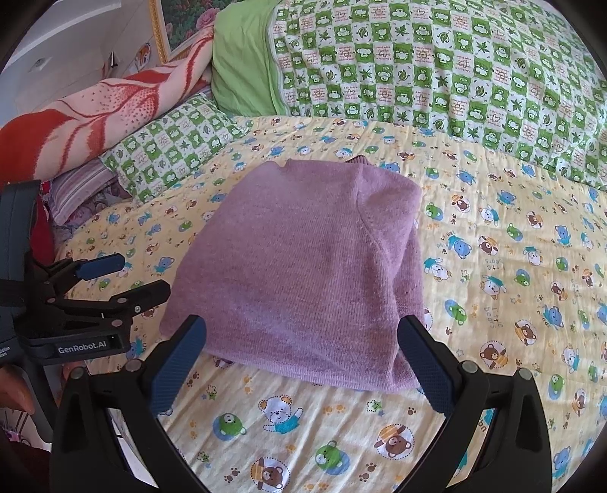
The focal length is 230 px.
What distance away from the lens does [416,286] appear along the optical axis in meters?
0.17

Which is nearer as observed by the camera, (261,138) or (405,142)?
(405,142)

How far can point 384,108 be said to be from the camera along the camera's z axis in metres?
0.39

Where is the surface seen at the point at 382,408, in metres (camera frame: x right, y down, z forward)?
(0.062, 0.121, 0.141)

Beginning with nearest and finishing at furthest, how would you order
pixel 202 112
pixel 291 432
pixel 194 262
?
pixel 291 432 → pixel 194 262 → pixel 202 112

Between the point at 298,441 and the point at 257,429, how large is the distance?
3.3 cm

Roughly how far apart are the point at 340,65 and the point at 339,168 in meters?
0.27

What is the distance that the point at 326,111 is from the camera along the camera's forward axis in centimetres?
46.4

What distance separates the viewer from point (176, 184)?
45.9 centimetres

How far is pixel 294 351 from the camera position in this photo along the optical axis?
15.6 centimetres

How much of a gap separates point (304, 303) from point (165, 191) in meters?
0.45

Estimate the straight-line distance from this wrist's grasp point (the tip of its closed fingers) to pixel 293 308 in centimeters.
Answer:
4.0

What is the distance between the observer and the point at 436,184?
0.933 feet

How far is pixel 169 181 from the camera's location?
0.45 meters

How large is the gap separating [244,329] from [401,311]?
0.398ft

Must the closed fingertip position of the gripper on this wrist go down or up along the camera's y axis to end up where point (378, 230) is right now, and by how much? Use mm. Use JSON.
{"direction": "up", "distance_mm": 55}

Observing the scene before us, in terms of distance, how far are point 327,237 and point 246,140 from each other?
1.322ft

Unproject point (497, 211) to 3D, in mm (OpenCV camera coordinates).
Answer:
(272, -55, 236)

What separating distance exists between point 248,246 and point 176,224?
9.14 inches

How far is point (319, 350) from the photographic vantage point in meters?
0.15

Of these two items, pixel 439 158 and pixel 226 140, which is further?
pixel 226 140

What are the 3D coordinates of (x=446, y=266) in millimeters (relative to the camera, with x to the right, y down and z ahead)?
(154, 17, 213)

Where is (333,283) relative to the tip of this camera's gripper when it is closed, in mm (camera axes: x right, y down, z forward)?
(24, -11, 50)

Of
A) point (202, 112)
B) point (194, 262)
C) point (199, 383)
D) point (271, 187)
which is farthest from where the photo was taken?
point (202, 112)

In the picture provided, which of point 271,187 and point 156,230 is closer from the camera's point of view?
point 271,187

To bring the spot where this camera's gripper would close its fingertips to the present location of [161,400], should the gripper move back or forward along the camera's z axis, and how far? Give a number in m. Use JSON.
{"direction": "back", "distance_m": 0.073}

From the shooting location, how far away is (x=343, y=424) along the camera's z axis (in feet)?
0.45
